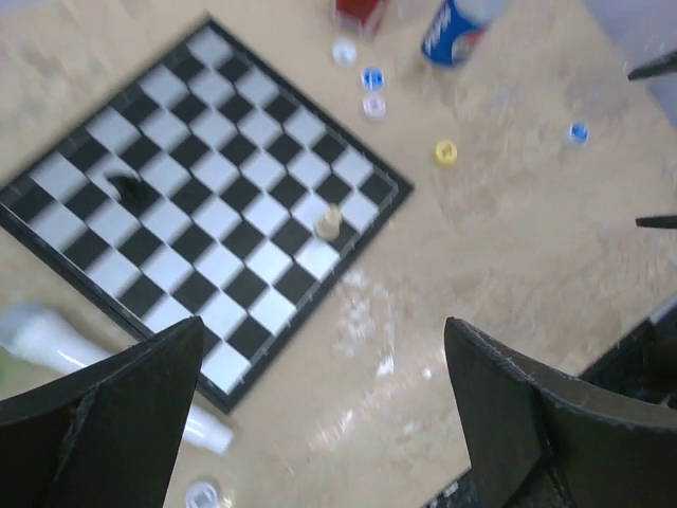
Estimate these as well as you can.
Between the point at (133, 425) and the point at (274, 150), which is further from where the shot was taken?
Answer: point at (274, 150)
distance camera the point at (72, 187)
(Unit: mm)
Answer: 409
The point at (567, 249) or the point at (39, 472), which one's closer?
Answer: point at (39, 472)
Give me the range from the camera to the point at (335, 447). (Unit: mm)
Answer: 424
I'm checking: the point at (379, 265) further than 900 mm from the camera?
Answer: no
